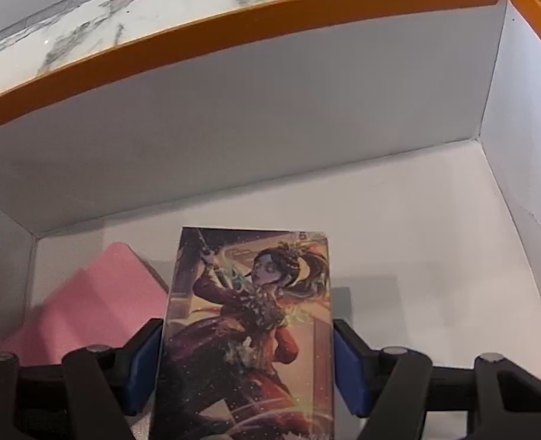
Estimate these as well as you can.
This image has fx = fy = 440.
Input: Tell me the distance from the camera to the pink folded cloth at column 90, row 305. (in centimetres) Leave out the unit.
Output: 21.3
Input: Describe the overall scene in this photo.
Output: A gripper with dark jaws holds an upright item illustrated with a fantasy-style character inside a white-walled box or drawer. A pink item lies behind it on the left, and a marble-patterned surface with an orange-brown edge is visible at the top.
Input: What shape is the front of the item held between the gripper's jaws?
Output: Its front is rectangular.
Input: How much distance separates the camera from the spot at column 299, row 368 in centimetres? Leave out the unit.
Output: 12.3
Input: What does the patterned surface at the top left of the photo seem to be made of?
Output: It looks like white marble with grey veins, or a material imitating it.
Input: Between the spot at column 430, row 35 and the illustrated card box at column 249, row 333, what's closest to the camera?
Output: illustrated card box at column 249, row 333
